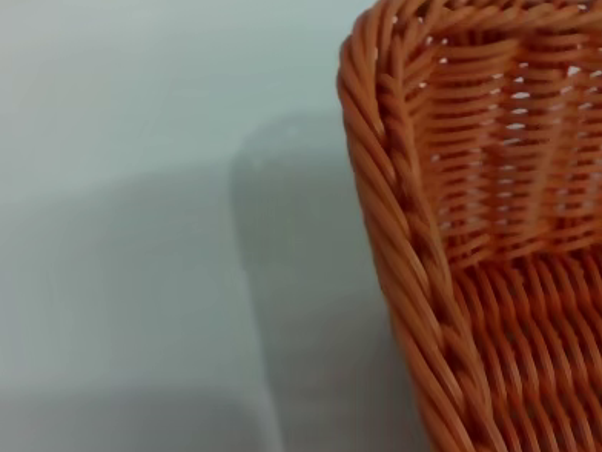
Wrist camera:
### Can you tell how far point <151, 297> is from the camera (inches)?
13 inches.

### Can you tell how far point <387, 415> is from the camera (inches)?
13 inches.

### Can you tell how far point <220, 291> is from the camera (inches)?
13 inches.

### Can you tell how far point <145, 320> is from the camera (inches)?
13 inches.

